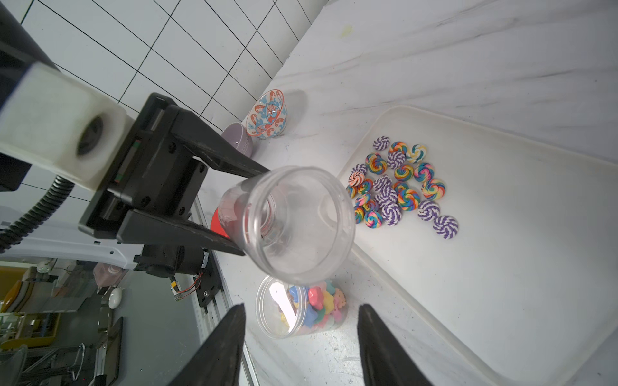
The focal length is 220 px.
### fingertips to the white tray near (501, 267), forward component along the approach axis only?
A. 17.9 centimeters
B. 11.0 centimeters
B. 11.0 centimeters

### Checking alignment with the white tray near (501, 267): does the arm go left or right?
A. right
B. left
A. right

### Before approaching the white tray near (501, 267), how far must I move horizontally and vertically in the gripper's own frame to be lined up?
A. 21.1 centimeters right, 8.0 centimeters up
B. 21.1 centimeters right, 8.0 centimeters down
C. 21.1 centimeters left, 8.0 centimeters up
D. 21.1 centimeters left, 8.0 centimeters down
B. 21.1 centimeters right, 8.0 centimeters down

